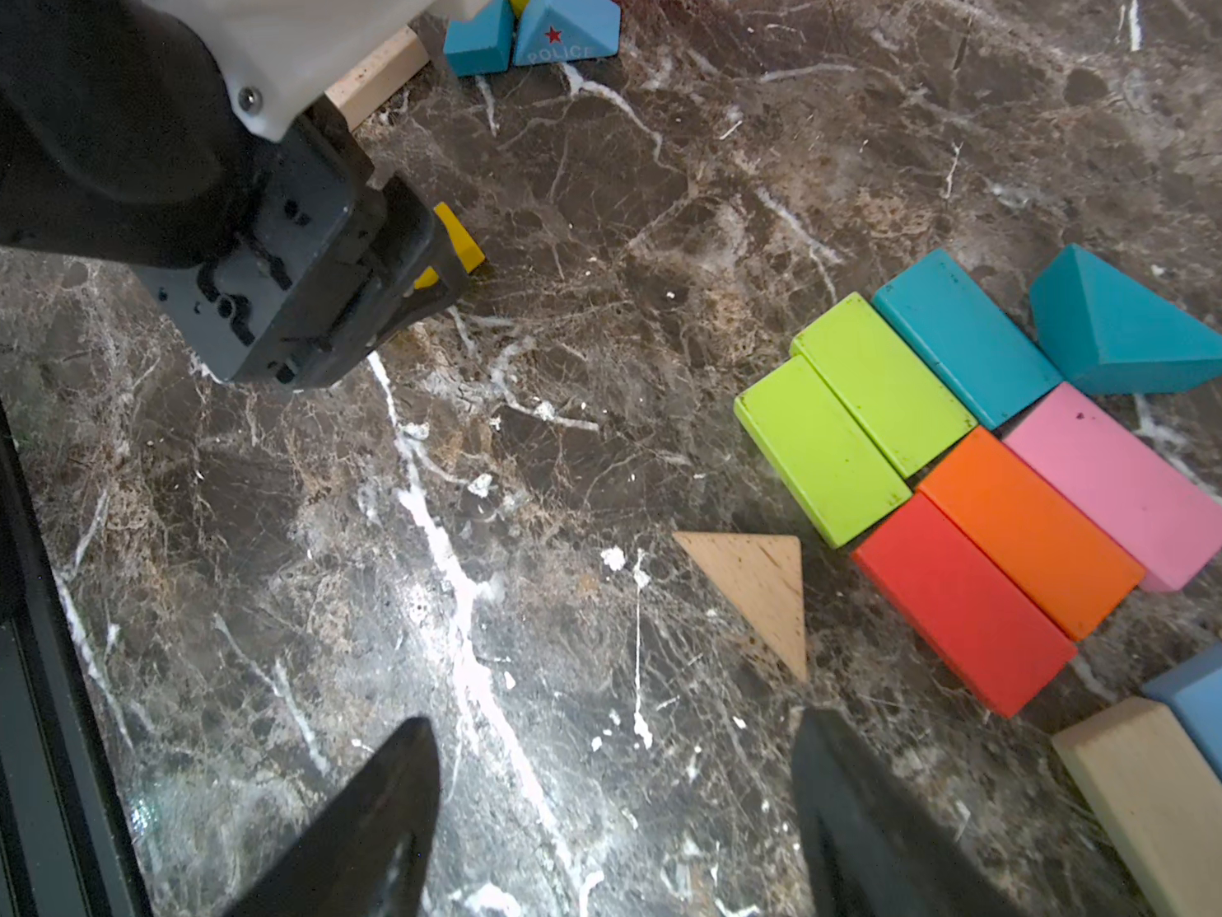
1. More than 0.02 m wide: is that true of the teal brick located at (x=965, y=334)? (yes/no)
Yes
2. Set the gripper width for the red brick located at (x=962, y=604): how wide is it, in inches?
1.2 in
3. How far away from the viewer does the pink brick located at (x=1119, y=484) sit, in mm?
174 mm
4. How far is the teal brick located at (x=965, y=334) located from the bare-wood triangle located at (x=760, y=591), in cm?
11.2 cm
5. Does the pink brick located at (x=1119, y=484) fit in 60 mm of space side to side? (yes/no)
Yes
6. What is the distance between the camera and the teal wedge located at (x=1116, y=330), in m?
0.172 m
